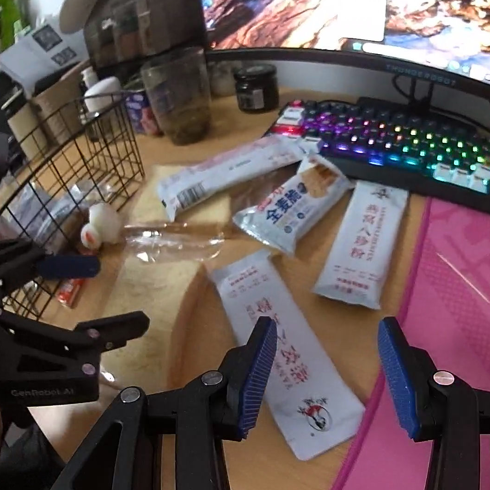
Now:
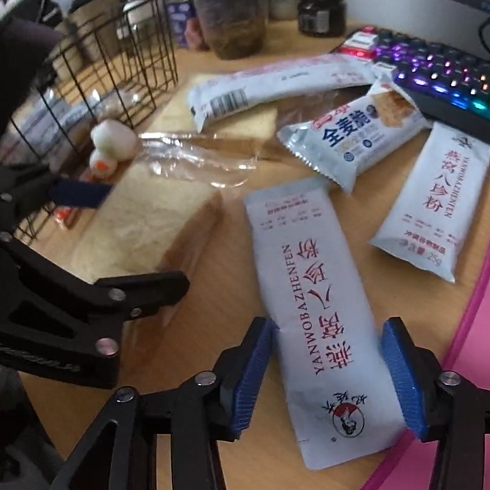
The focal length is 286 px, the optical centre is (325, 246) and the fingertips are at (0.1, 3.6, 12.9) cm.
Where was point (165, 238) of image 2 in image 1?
[172, 308]
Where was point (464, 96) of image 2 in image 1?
[379, 153]
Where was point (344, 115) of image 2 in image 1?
[280, 196]
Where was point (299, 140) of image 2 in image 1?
[249, 221]
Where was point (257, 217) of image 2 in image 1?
[225, 289]
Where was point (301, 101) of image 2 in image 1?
[248, 184]
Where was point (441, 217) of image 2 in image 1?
[363, 261]
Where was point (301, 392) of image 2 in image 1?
[279, 404]
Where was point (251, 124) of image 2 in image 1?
[211, 211]
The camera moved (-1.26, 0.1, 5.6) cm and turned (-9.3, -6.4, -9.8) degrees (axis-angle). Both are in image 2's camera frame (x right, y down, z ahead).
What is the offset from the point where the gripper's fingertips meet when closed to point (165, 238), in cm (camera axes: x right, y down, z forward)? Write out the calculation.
Same point in image 1: (172, 308)
Lens distortion: too large to triangulate
Estimated depth ≈ 12.9 cm
Right of the camera ≈ -8.1 cm
Down from the camera ≈ -0.4 cm
From the fingertips = (right, down, depth) − fingertips = (-8.1, -0.4, 12.9) − (0.1, 3.6, 12.9) = (-8.2, -4.0, 0.0) cm
Between the fingers? no
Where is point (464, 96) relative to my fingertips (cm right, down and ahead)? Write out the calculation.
Same point in image 1: (379, 153)
Lens distortion: too large to triangulate
Estimated depth ≈ 19.4 cm
Right of the camera ≈ 11.6 cm
Down from the camera ≈ -12.5 cm
From the fingertips = (right, down, depth) − fingertips = (11.6, -12.5, 19.4) − (0.1, 3.6, 12.9) = (11.5, -16.1, 6.5) cm
Between the fingers? no
